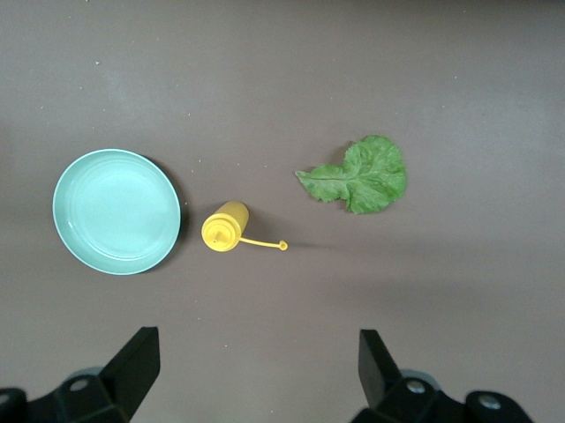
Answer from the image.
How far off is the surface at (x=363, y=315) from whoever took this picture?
It's 0.577 m away.
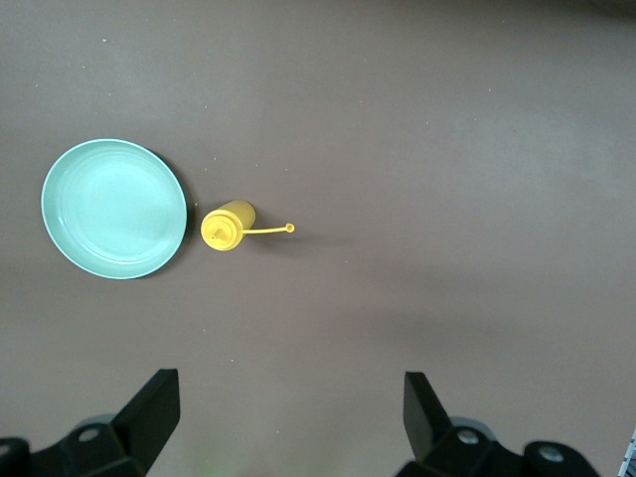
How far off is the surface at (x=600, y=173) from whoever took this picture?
It's 0.591 m away.
